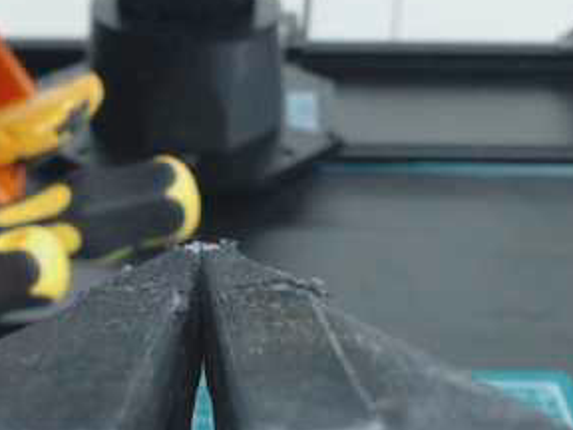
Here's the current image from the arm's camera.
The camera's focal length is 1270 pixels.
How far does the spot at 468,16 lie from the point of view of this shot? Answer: 191.9 cm.
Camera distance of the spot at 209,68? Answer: 72.8 cm.
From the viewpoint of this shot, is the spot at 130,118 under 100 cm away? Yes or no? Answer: Yes.
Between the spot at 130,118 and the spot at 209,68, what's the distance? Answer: 5.8 cm.
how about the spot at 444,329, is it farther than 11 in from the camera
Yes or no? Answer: Yes.
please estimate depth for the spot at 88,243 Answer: 39.1 cm.
